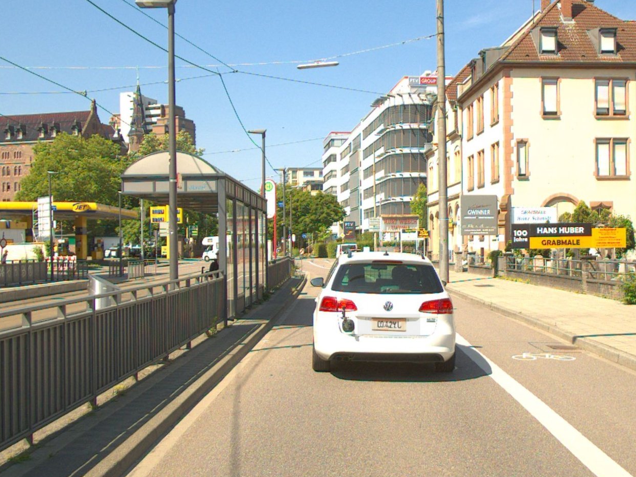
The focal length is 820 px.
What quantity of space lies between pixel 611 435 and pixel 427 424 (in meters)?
1.56

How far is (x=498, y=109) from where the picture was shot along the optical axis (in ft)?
157

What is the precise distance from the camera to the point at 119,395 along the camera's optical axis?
7964 mm

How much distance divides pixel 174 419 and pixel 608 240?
29544mm

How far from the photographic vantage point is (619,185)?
47.4m

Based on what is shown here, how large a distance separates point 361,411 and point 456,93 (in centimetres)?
5318

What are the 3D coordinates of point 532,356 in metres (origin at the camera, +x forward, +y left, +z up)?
(11.53, -3.05, -1.61)

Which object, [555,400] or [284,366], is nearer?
[555,400]

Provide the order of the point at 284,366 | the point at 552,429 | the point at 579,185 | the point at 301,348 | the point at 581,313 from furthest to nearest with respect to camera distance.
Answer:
1. the point at 579,185
2. the point at 581,313
3. the point at 301,348
4. the point at 284,366
5. the point at 552,429

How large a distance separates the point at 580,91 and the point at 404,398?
1682 inches

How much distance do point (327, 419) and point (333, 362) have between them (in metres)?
2.15

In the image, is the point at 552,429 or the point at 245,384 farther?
the point at 245,384

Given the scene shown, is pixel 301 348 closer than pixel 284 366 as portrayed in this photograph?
No

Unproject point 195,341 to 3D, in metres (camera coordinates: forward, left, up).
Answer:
(12.32, 1.80, -1.44)

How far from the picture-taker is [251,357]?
11.7m

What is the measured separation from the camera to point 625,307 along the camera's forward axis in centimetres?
1779

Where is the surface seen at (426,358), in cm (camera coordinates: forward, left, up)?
(877, -116, -123)

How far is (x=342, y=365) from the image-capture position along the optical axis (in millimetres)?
8976

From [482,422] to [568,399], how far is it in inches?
56.2

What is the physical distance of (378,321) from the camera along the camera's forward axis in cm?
890

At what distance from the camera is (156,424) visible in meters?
6.73

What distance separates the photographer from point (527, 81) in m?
47.3

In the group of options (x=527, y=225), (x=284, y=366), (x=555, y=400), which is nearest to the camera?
(x=555, y=400)
